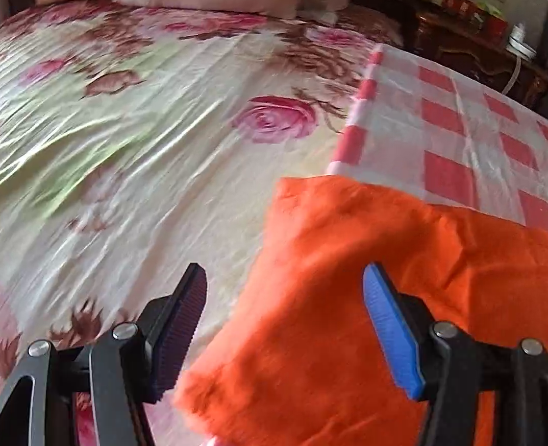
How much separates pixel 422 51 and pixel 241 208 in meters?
0.889

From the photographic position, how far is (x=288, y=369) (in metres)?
0.149

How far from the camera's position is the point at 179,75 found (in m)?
0.533

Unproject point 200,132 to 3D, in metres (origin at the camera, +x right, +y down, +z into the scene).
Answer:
(-0.107, -0.130, 0.434)

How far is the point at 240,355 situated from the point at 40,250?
292 mm

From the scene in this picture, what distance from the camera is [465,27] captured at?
30.53 inches

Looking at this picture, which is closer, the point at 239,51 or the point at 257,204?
the point at 257,204

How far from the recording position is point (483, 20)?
80.7 centimetres

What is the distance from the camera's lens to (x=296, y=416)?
5.31 inches

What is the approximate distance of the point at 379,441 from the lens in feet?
0.414

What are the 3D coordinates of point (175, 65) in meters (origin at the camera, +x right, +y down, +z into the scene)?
(-0.206, -0.316, 0.561)

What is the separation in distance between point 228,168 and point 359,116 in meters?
0.184

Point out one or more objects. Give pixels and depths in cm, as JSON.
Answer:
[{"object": "floral sheet", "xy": [84, 141], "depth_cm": 40.2}, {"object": "wooden nightstand", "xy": [481, 44], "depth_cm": 73.6}, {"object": "pink-and-white checked cloth", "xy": [481, 120], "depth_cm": 32.4}]

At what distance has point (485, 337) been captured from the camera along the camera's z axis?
0.158 m

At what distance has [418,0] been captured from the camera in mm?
887

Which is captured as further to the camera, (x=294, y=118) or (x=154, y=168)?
(x=294, y=118)

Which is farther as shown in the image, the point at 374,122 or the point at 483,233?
the point at 374,122

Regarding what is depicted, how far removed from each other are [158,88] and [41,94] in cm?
27.8
